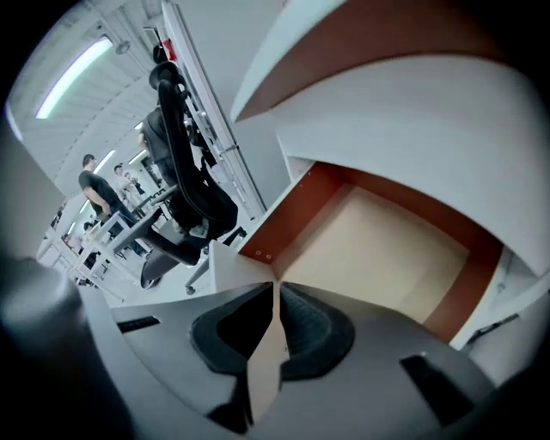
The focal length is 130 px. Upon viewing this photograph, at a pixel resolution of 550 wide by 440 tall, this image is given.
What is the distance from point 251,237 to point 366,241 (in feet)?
0.690

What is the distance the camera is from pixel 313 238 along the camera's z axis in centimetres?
26.8

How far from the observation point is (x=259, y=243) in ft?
0.874

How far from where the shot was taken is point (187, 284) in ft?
2.546

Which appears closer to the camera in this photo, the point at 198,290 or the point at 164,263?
the point at 164,263

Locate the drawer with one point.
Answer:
[378,250]

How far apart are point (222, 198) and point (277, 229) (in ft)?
1.494

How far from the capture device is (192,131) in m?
0.795

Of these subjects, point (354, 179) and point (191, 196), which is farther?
point (191, 196)

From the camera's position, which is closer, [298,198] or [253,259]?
[298,198]

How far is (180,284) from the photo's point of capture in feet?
3.030

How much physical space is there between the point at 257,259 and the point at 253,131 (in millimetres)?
515

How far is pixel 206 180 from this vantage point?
0.566 meters

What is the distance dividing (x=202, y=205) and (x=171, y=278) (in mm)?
1100

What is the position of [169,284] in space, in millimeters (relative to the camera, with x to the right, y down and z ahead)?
(-1029, 633, 968)

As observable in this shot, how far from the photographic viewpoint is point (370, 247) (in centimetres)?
18.7

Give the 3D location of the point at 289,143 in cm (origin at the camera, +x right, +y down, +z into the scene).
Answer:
(2.0, -11.6, 18.6)

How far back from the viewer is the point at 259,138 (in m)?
0.522
